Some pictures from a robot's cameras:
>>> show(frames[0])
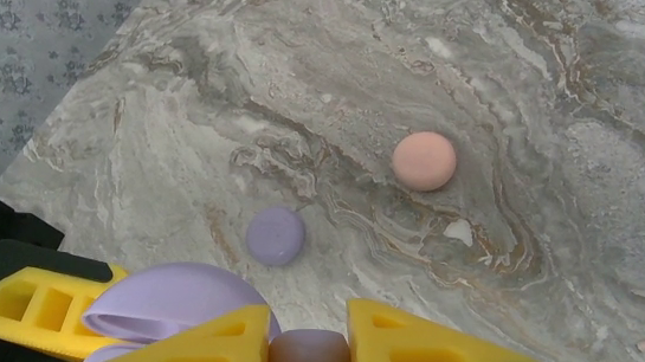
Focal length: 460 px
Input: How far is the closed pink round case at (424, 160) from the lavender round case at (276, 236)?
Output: Going straight from the closed pink round case at (424, 160) to the lavender round case at (276, 236) covers 5.2 inches.
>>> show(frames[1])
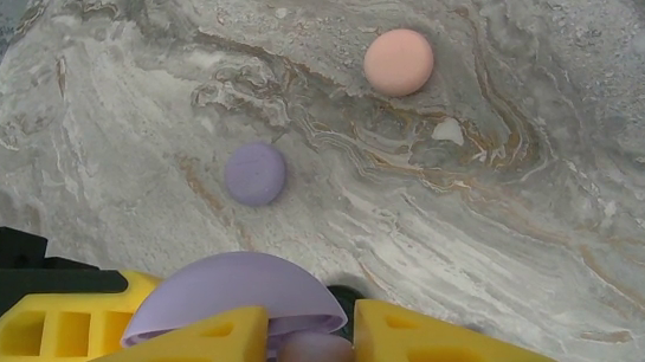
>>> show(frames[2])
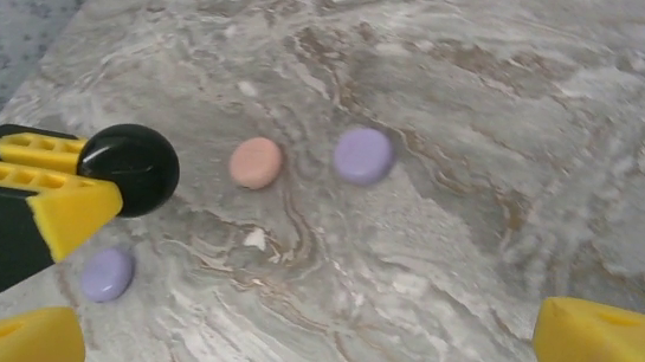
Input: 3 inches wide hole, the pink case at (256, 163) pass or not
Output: Yes.
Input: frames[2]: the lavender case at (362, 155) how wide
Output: The lavender case at (362, 155) is roughly 1.9 inches across.
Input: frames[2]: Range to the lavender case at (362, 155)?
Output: The estimated depth of the lavender case at (362, 155) from the camera is 14.5 inches.
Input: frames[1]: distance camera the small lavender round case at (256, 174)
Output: The camera's distance to the small lavender round case at (256, 174) comes out to 13.6 inches.
